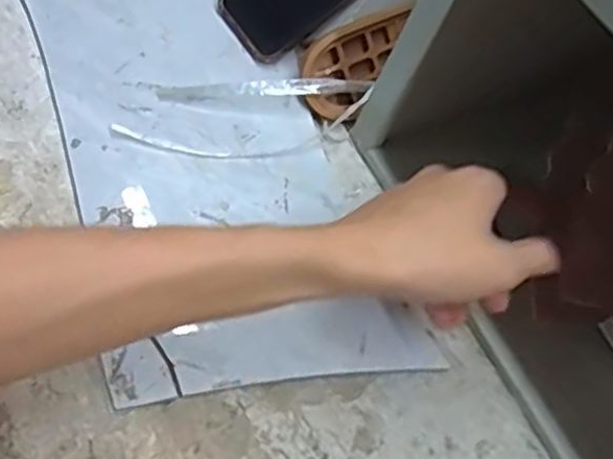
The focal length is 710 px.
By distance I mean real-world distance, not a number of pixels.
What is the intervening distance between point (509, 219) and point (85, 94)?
0.949 ft

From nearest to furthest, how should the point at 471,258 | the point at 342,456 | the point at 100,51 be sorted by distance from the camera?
the point at 471,258
the point at 342,456
the point at 100,51

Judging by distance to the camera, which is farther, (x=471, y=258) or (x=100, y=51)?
(x=100, y=51)

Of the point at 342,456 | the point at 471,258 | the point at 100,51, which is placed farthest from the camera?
the point at 100,51

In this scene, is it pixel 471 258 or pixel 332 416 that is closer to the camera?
pixel 471 258

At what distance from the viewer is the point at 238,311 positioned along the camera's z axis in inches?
13.86

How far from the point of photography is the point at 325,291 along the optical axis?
1.180ft

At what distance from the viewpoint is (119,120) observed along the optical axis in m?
0.484

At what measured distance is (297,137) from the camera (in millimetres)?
516

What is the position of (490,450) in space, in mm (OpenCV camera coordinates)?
(100, 127, 461)

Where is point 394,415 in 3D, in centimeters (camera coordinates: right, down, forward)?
(4.7, 10.9, 45.6)

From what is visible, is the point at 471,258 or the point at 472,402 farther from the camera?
the point at 472,402

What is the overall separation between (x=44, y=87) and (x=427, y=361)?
1.053 feet

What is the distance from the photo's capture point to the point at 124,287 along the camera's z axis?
0.317 m

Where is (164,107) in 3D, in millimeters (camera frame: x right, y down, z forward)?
(-104, -89, 501)

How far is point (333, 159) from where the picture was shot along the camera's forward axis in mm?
519

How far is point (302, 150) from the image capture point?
513 mm

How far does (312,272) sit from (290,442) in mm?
133

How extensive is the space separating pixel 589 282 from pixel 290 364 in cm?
17.9

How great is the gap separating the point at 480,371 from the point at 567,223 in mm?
104

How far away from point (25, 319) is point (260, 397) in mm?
179

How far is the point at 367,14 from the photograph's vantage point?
1.686 ft

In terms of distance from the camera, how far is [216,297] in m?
0.342
